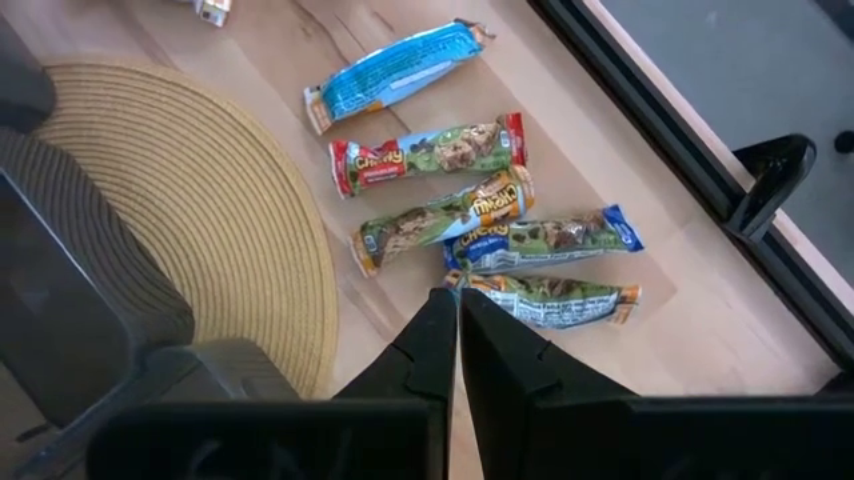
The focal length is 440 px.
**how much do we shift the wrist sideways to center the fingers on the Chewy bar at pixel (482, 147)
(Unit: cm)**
2.9 to the right

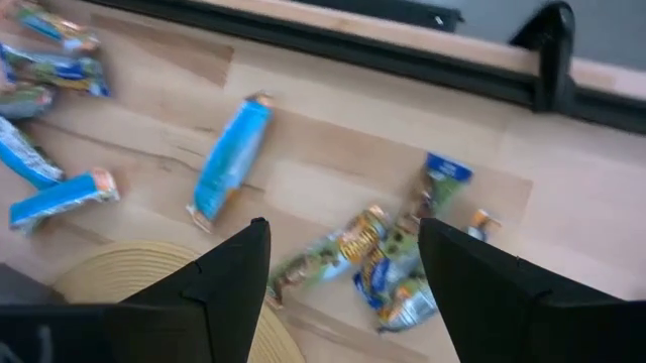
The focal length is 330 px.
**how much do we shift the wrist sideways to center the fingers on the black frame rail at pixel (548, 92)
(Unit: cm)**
14.7 to the right

